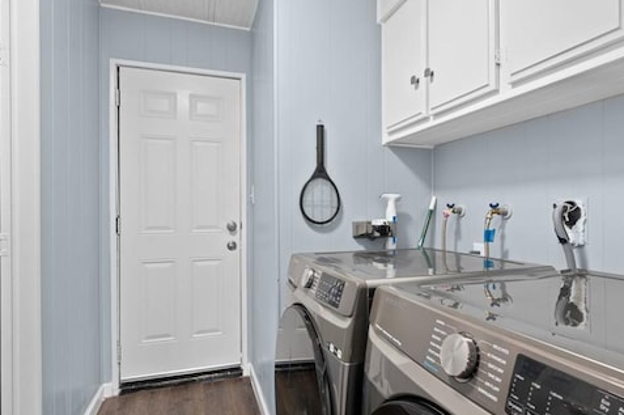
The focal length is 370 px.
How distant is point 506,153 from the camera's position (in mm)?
1463

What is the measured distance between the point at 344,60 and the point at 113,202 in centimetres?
168

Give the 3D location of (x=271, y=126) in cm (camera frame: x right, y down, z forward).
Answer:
(-19, -39, 182)

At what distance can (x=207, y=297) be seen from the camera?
8.52ft

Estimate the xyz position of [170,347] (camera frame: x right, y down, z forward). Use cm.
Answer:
(-95, 95, 251)

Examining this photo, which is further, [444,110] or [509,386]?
[444,110]

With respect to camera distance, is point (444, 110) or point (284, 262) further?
point (284, 262)

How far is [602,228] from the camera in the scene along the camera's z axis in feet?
3.62

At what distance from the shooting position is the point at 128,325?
96.1 inches

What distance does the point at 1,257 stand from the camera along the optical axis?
1317 mm

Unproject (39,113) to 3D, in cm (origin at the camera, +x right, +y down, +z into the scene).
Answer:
(-100, -35, 142)

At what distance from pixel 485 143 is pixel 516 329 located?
1237 millimetres

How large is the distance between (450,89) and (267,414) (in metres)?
1.77

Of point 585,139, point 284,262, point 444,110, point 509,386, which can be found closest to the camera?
point 509,386

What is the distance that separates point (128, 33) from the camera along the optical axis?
246 centimetres

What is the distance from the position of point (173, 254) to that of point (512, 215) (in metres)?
2.07

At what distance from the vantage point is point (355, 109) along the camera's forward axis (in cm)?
181

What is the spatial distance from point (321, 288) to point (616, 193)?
92 centimetres

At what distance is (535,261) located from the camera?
1312 mm

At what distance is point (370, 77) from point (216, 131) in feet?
4.09

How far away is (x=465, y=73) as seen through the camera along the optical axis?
125 centimetres

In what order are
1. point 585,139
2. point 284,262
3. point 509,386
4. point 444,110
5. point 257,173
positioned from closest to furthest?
point 509,386
point 585,139
point 444,110
point 284,262
point 257,173

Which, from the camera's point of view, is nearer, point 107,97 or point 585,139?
point 585,139
